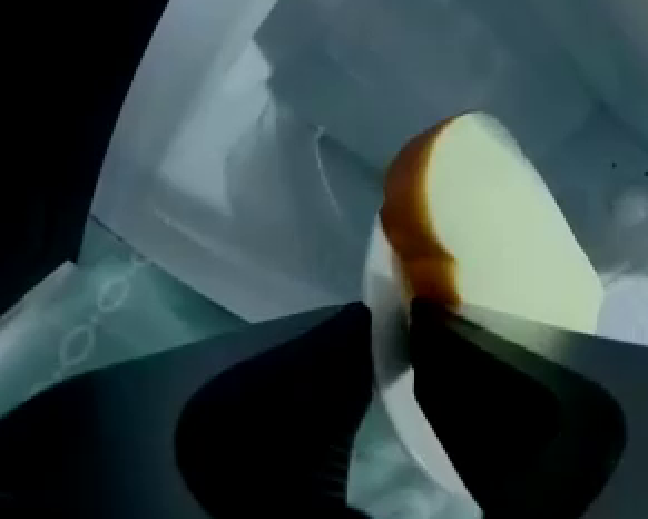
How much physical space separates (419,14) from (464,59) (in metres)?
0.064

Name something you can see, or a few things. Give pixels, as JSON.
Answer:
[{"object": "plate", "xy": [421, 439]}]

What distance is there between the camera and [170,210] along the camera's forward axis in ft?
0.437

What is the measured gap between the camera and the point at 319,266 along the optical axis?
0.160 metres

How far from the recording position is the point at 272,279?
151 millimetres

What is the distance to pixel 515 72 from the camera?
0.261 metres

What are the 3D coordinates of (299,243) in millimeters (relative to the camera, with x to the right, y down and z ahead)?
(-11, -7, 158)

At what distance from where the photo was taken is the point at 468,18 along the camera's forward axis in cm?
23.6

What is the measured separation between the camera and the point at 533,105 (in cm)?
28.1

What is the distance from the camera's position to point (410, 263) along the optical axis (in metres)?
0.112

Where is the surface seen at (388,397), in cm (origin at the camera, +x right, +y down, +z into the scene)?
(2.0, 4.7, 11.5)

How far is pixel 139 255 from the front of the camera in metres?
0.153
